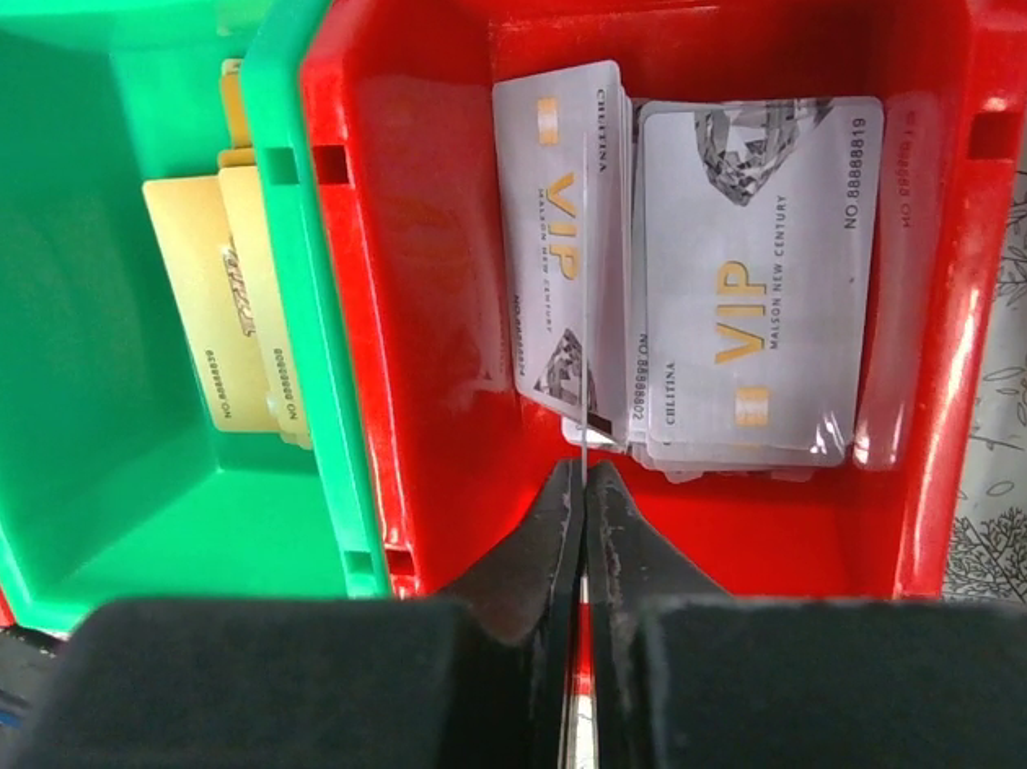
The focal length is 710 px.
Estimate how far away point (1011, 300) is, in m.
0.189
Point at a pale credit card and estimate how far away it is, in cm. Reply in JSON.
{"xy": [758, 183], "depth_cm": 16.6}
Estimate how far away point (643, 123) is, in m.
0.164
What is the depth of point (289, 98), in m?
0.126
